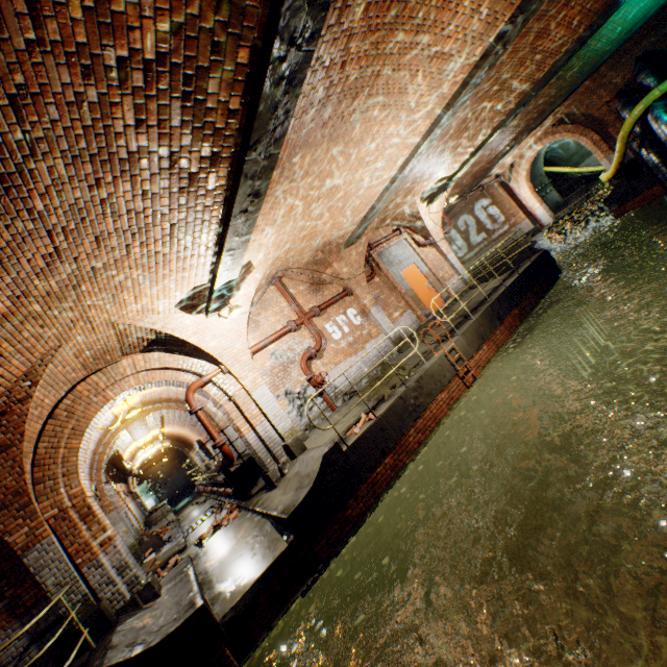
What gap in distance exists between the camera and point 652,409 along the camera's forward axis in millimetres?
9609

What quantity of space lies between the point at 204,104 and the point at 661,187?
17.9 m

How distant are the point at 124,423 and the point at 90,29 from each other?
13.3m

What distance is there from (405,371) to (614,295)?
14578mm

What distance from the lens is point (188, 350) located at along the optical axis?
849cm

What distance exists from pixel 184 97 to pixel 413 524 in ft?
26.4

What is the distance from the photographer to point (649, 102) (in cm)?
1248

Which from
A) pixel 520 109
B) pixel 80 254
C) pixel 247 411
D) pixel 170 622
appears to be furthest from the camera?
pixel 520 109

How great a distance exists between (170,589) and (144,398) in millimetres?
6792

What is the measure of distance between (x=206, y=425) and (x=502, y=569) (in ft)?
24.4

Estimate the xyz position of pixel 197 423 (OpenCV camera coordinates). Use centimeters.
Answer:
(-677, 449, 1661)

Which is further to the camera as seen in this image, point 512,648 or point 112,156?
point 512,648

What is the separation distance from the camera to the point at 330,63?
161 inches

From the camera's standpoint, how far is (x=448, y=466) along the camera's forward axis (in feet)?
26.2

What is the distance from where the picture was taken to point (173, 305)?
7.00 m

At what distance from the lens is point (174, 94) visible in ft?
10.4

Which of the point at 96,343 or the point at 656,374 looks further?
the point at 656,374

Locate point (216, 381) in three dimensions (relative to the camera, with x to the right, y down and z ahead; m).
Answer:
(-3.01, 1.25, 8.57)

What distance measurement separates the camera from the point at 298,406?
9352 mm

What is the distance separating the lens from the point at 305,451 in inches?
322

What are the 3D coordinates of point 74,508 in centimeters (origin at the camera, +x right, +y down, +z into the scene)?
(-519, 350, 668)

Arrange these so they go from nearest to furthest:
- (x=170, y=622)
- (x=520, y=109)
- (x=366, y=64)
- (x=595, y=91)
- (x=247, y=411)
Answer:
(x=366, y=64), (x=170, y=622), (x=247, y=411), (x=520, y=109), (x=595, y=91)

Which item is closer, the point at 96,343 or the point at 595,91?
the point at 96,343
